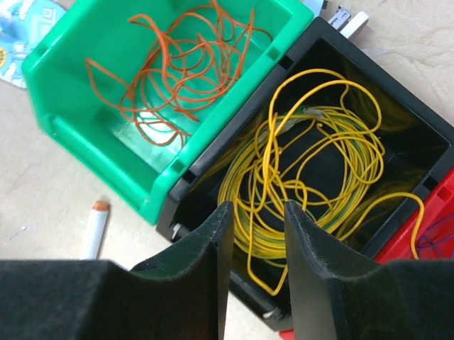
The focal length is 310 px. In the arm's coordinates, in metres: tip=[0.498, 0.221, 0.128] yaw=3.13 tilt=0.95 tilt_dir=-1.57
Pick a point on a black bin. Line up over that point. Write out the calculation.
Black bin: pixel (425, 145)
Spot straight below the gripper: (262, 200)
Offset right in the picture: about 0.109 m
Offset up in the picture: about 0.037 m
Picture right, in the arm's axes = (cos(yaw), sin(yaw)) = (cos(3.13), sin(3.13)) = (-1.000, 0.012)
Picture up, in the arm's axes = (-sin(yaw), cos(yaw)) = (-0.012, -1.000)
Move = offset right * picture right + offset up * picture up = 0.109 * (-1.000, 0.012) + 0.037 * (-0.012, -1.000) = (-0.109, -0.036) m
Target = tip + move = (0.498, 0.221) + (-0.109, -0.036) = (0.389, 0.185) m
Distance to move = sqrt((-0.109)^2 + (-0.036)^2) = 0.115 m
Already lined up (within 0.02 m)? 0.115 >= 0.02, so no
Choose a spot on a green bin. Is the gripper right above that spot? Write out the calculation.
Green bin: pixel (140, 168)
Spot straight below the gripper: (262, 200)
Offset right in the picture: about -0.098 m
Offset up in the picture: about 0.026 m
Picture right, in the arm's axes = (cos(yaw), sin(yaw)) = (cos(3.13), sin(3.13)) = (-1.000, 0.012)
Picture up, in the arm's axes = (-sin(yaw), cos(yaw)) = (-0.012, -1.000)
Move = offset right * picture right + offset up * picture up = -0.098 * (-1.000, 0.012) + 0.026 * (-0.012, -1.000) = (0.098, -0.027) m
Target = tip + move = (0.498, 0.221) + (0.098, -0.027) = (0.596, 0.194) m
Distance to move = sqrt(0.098^2 + (-0.027)^2) = 0.102 m
Lined up (within 0.02 m)? 0.102 >= 0.02, so no
